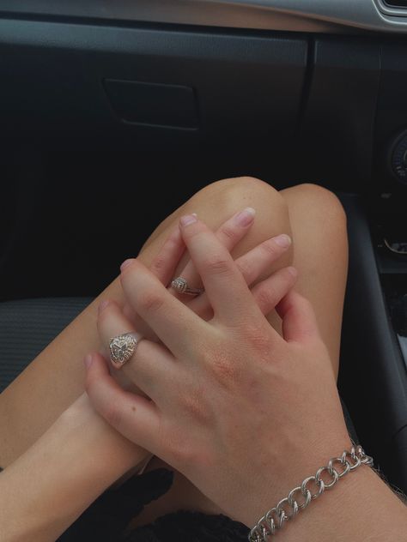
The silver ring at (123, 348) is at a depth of 42.3 centimetres.
